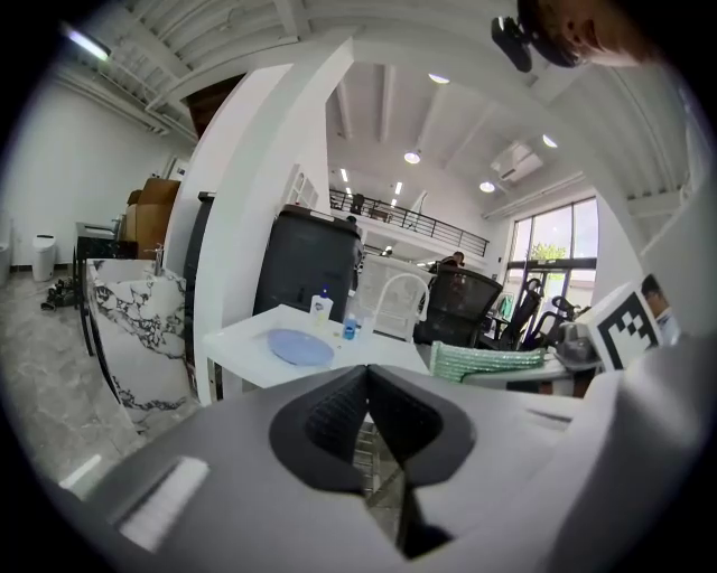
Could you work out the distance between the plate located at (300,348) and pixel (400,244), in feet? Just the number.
19.1
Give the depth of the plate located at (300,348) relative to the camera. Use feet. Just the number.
1.7
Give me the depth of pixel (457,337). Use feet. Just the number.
3.6
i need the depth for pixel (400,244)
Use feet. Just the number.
19.2
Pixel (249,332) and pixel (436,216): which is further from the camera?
pixel (436,216)
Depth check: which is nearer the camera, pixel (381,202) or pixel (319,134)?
pixel (319,134)
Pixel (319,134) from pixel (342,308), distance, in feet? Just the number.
9.4
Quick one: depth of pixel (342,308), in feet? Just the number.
3.4
